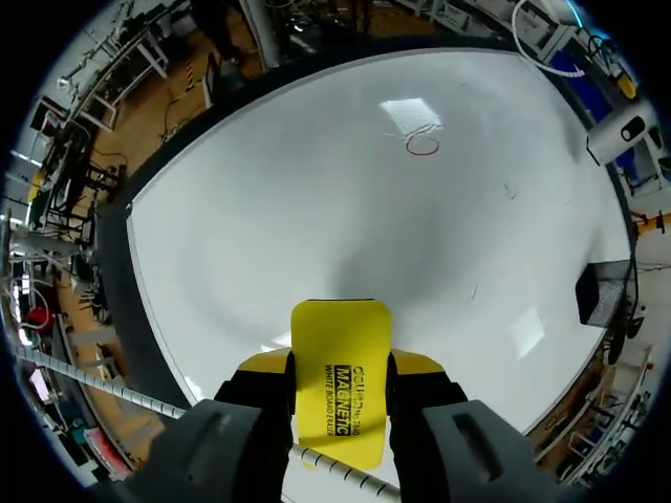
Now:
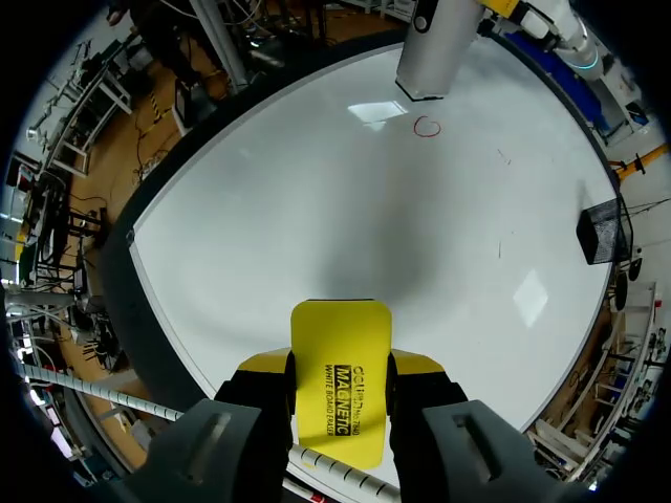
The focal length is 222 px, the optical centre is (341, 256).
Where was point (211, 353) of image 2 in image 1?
[177, 333]
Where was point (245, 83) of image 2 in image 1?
[277, 66]
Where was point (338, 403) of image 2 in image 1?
moved
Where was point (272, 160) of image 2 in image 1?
[255, 161]
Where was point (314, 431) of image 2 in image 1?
on the gripper
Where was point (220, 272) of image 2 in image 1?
[194, 263]
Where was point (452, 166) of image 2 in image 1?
[445, 192]
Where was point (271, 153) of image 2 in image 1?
[256, 153]
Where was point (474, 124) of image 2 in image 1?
[486, 147]
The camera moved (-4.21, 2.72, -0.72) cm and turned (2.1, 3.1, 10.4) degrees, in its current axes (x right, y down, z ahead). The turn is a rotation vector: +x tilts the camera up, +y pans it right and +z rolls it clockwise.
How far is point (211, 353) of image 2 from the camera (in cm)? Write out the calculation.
Same point in image 1: (177, 333)
Lens distortion: too large to triangulate
Estimated depth ≈ 18.3 cm
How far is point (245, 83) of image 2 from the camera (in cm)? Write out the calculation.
Same point in image 1: (277, 66)
Lens distortion: too large to triangulate
Estimated depth ≈ 74.7 cm
